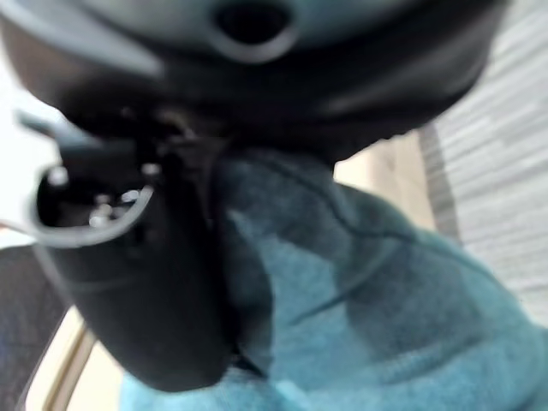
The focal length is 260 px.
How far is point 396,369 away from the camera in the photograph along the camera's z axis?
81 mm

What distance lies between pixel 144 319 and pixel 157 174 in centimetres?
3.9

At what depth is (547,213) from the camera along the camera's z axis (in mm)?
627

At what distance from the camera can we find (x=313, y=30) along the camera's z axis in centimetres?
4.6

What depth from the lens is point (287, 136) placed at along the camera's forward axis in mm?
66

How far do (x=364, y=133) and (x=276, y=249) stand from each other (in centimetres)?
4.0

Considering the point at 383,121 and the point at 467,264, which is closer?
the point at 383,121

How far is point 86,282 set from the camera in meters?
0.06

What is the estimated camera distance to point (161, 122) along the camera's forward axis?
0.07 m

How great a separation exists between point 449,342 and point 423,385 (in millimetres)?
16

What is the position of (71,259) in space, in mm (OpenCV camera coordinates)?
(-47, 10, 60)

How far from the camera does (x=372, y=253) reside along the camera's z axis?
0.258 ft

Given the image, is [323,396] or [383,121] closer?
[383,121]

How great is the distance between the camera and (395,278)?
0.260 ft

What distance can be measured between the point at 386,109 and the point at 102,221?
2.90 inches

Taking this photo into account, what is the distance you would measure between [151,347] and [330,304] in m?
0.05

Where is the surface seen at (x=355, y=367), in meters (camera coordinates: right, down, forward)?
(0.026, 0.049, 0.083)

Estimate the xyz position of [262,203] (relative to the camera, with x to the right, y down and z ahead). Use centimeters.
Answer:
(-0.3, -0.3, 7.3)

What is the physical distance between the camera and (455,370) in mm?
77
